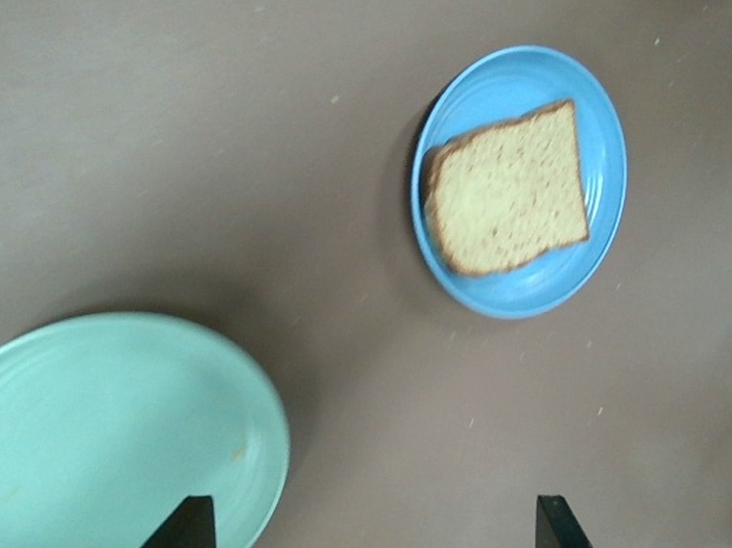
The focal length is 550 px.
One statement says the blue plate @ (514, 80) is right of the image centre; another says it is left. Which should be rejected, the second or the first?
The second.
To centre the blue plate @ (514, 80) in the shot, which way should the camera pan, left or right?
Right.
